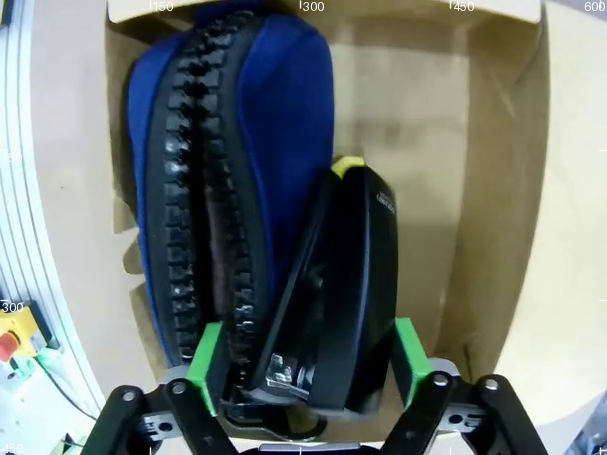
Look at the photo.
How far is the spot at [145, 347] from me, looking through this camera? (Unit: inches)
I'd estimate 6 inches.
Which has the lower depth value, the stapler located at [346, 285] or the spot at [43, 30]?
The stapler located at [346, 285], by the look of it.
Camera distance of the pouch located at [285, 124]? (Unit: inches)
5 inches.
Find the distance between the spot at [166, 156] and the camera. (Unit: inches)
Depth: 4 inches.
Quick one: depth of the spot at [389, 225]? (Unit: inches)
About 6 inches from the camera.
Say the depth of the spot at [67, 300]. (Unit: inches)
10 inches from the camera.
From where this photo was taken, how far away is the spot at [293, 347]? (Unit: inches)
Depth: 5 inches.
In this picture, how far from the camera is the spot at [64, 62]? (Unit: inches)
I'd say 7 inches.
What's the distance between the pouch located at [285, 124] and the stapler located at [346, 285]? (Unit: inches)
Estimated: 3 inches.
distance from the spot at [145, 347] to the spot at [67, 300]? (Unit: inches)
The distance is about 6 inches.
